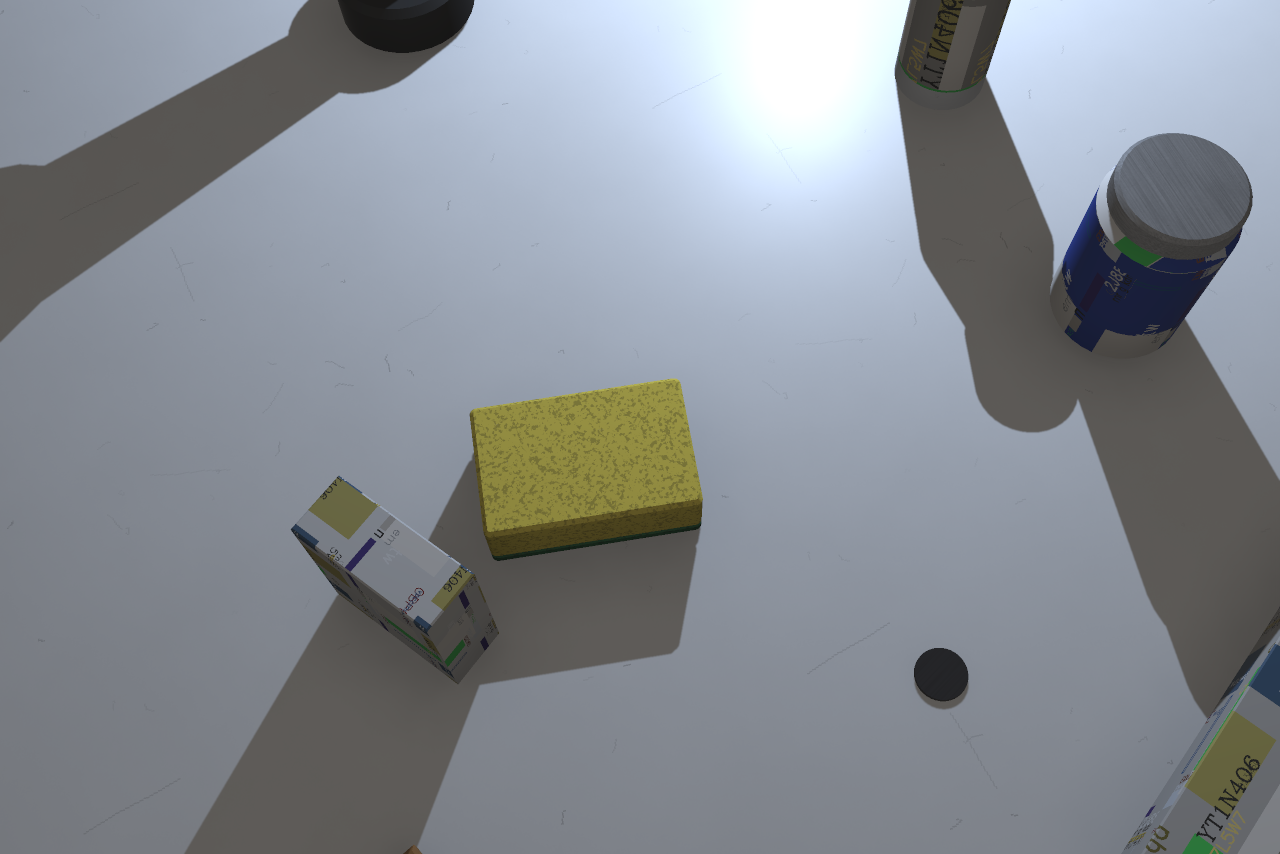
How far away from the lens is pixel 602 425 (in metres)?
0.621

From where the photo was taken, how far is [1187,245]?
57.4cm

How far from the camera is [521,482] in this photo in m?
0.610

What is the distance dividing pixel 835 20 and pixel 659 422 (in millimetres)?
292

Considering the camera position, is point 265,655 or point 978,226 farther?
point 978,226

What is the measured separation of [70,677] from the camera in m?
0.612

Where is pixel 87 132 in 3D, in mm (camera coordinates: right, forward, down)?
(-308, 742, -164)

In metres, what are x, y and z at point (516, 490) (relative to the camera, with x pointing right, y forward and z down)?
(-0.056, 0.608, 0.029)

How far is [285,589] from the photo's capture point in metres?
0.628

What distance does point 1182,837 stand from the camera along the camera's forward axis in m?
0.537

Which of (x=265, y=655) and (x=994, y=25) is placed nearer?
(x=265, y=655)

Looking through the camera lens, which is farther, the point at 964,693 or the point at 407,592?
the point at 964,693

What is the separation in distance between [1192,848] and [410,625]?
1.078 feet

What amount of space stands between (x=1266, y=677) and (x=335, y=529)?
396 mm

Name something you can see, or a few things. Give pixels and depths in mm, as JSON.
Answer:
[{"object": "box", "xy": [398, 578], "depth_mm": 537}, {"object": "coin", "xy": [941, 674], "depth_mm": 602}]

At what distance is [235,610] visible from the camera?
0.624 m

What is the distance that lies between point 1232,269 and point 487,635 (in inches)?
16.74

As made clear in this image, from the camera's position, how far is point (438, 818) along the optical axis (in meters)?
0.582
